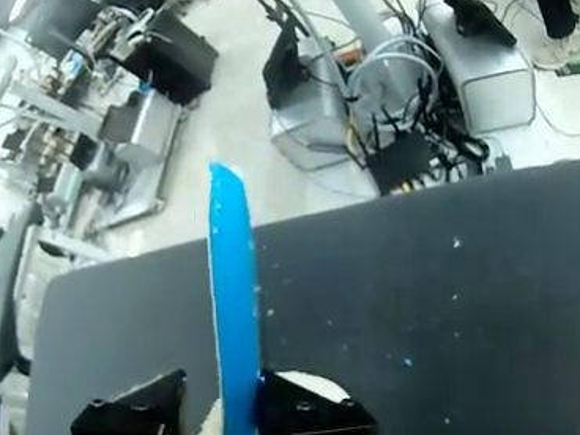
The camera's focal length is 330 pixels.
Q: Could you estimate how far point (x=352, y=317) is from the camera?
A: About 18.6 centimeters from the camera.
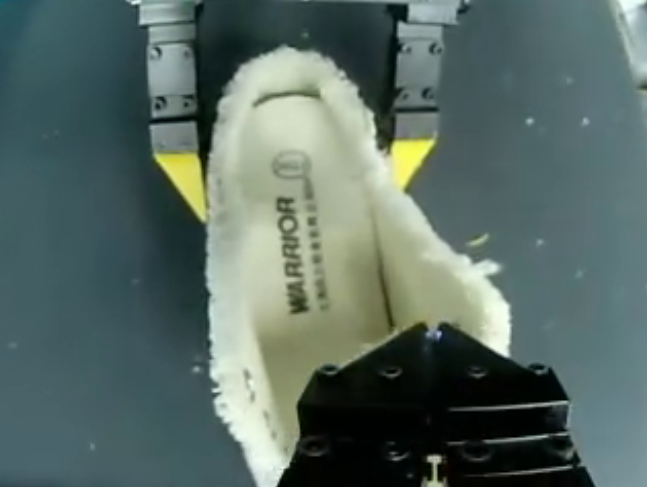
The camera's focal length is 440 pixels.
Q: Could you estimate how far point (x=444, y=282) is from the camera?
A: About 12.9 centimeters from the camera.
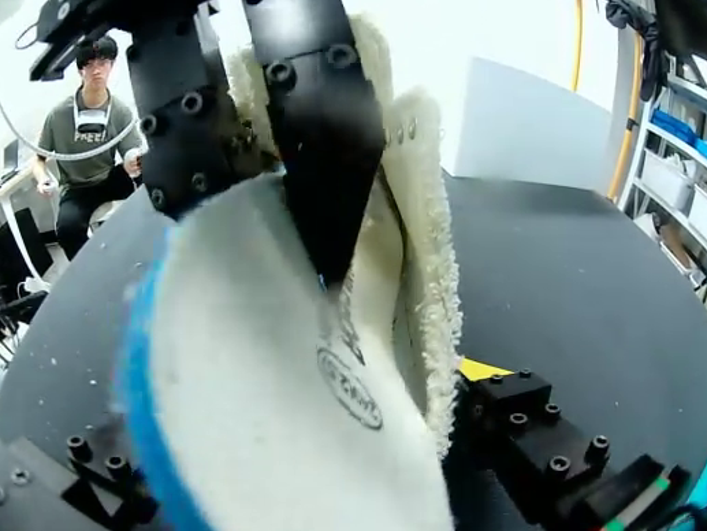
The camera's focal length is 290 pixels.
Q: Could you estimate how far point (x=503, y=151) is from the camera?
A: About 28.7 centimeters from the camera.
